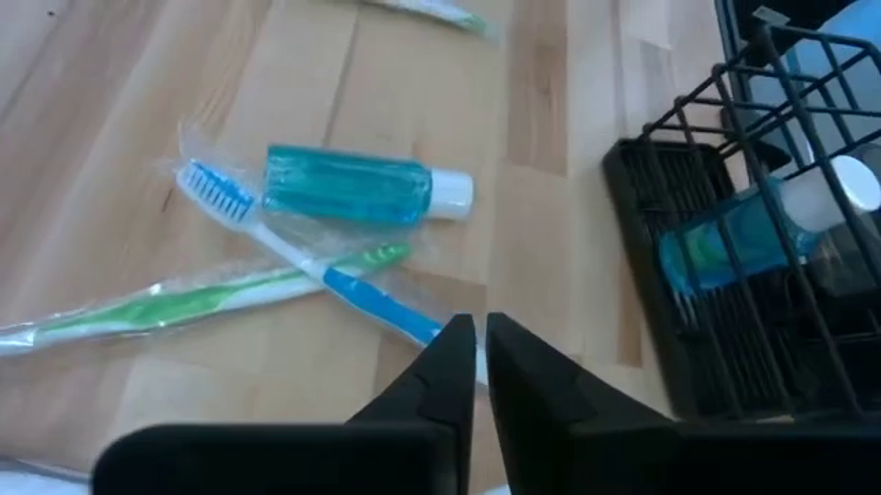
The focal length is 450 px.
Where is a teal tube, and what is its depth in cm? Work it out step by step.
Position in the image: (361, 191)
Edge pixels: (265, 176), (472, 201)
Size in pixels = √((472 − 265)² + (201 − 176)²) = 209 px
Physical size ≈ 8.9 cm
Distance from the camera = focal length × physical size / size in pixels = 450 × 8.9 / 209 = 19.2 cm
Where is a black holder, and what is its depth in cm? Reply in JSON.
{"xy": [716, 316], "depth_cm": 22.2}
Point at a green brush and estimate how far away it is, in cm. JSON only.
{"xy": [207, 297], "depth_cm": 16.6}
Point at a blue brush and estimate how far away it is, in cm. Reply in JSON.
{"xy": [317, 268], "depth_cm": 17.9}
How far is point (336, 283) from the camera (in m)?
0.178
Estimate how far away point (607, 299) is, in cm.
23.3
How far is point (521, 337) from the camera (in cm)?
9.0
